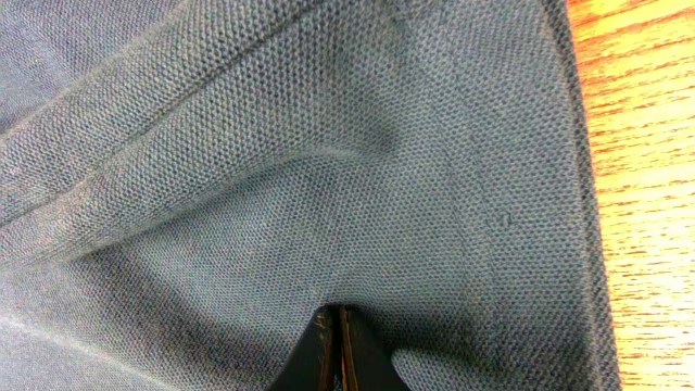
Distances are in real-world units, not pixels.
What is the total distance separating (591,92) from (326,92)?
54 millimetres

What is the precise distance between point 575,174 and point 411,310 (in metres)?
0.045

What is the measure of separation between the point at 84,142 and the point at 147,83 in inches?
1.02

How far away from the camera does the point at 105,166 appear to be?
8.7cm

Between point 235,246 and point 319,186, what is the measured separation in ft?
0.090

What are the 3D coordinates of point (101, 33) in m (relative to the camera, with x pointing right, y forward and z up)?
(-0.063, 0.091, 0.042)

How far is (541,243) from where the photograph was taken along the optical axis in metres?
0.071

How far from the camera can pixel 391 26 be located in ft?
0.225

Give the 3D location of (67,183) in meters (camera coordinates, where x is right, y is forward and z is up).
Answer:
(-0.074, 0.093, 0.003)

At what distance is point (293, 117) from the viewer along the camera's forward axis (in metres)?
0.074

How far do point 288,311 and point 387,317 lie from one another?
25mm

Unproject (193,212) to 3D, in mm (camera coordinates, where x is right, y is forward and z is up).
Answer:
(-39, 90, -5)

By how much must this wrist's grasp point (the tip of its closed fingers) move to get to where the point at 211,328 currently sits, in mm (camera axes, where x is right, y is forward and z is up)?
(-37, 4, -3)

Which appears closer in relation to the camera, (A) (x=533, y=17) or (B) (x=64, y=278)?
(A) (x=533, y=17)

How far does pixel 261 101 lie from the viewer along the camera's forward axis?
0.073m

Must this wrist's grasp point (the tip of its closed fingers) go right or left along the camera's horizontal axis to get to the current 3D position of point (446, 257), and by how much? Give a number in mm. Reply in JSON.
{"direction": "right", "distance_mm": 23}

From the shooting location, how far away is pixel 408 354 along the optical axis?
0.085 meters

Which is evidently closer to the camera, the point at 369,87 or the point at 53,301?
the point at 369,87

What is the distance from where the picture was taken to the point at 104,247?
3.93 inches

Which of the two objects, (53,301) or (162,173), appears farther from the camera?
(53,301)

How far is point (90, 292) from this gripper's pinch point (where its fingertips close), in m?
0.076

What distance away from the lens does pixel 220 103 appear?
0.245ft

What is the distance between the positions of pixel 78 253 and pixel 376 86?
0.097m

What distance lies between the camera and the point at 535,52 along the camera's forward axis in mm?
65
